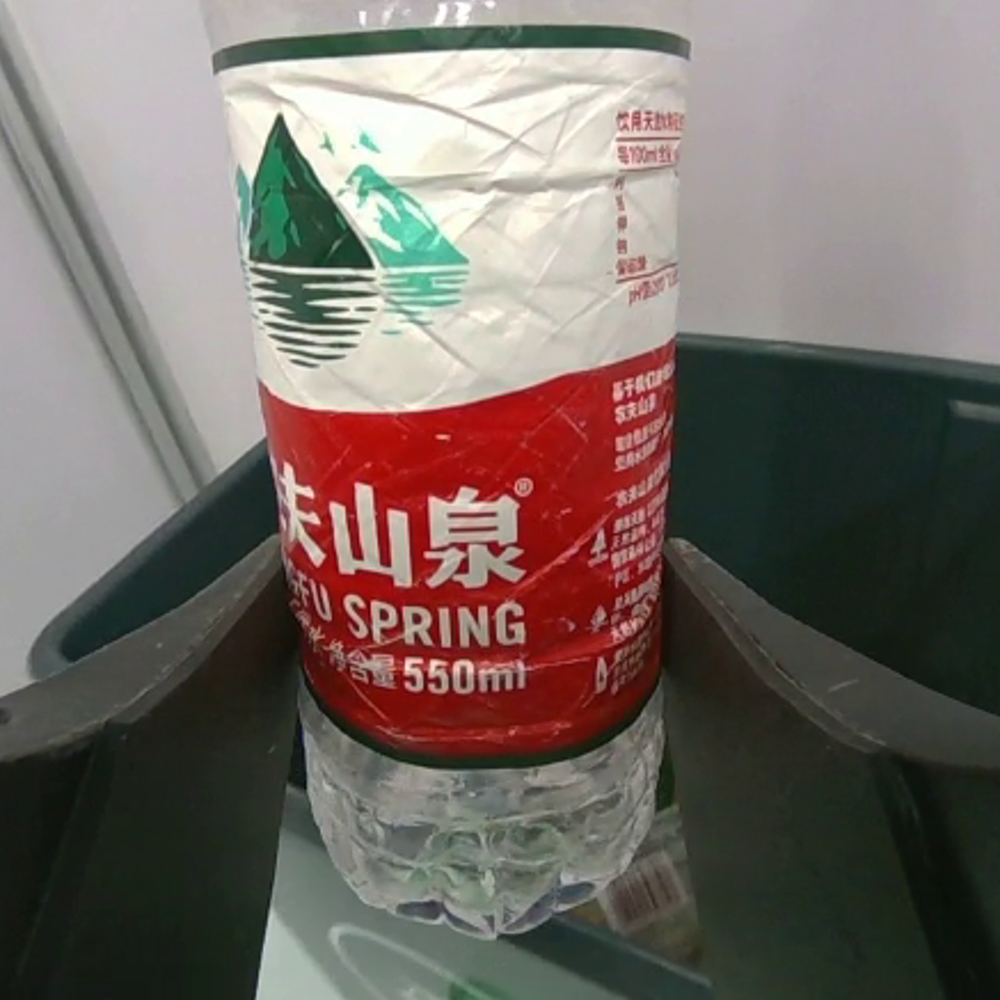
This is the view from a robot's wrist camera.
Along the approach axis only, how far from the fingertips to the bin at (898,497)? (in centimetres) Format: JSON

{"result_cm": 14.4}

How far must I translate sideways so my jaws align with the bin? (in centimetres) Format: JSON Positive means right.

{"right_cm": 17.5}

